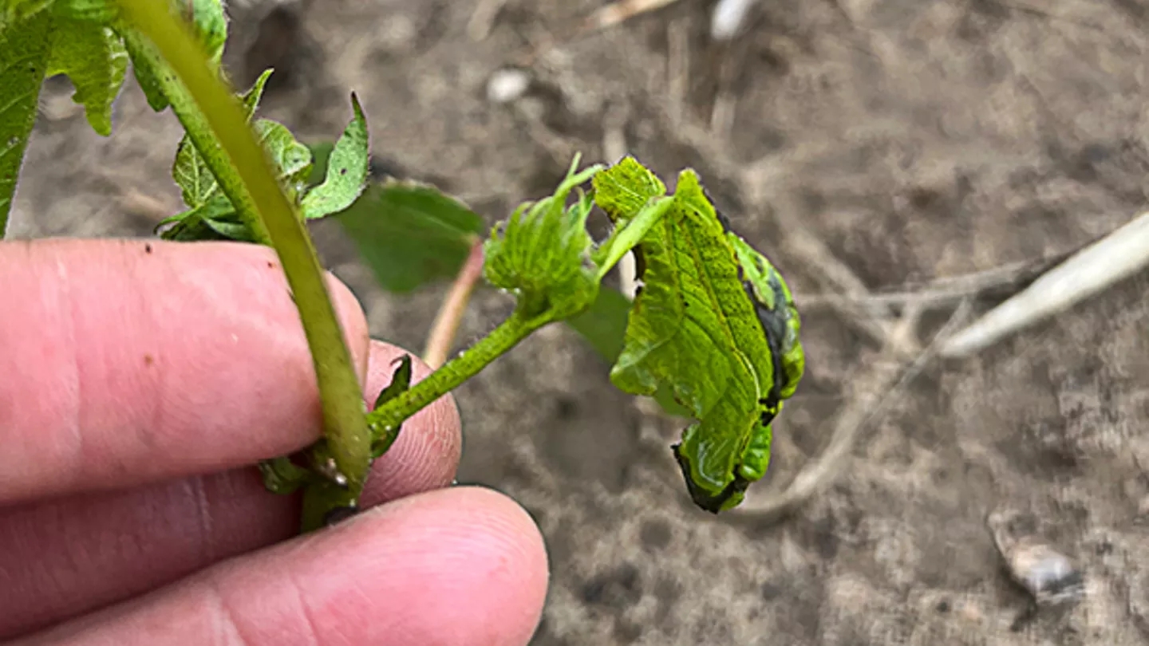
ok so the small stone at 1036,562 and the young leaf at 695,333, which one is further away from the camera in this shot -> That would be the small stone.
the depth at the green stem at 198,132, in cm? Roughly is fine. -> I'd estimate 11 cm.
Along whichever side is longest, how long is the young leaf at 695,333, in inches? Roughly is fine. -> Estimated 1 in.
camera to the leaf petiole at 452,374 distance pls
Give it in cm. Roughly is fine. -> 11 cm, roughly.
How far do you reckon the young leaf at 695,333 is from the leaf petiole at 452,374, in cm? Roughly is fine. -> Estimated: 2 cm.
